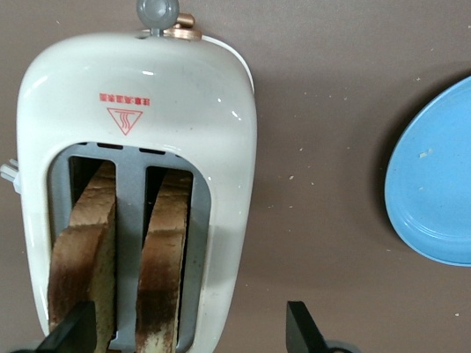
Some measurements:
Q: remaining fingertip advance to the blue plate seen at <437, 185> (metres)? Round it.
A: 0.17
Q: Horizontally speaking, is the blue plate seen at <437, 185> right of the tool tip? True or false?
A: true
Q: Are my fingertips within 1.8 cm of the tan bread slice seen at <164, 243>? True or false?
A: false
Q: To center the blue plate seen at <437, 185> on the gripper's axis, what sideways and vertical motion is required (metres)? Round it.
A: right by 0.23, up by 0.04
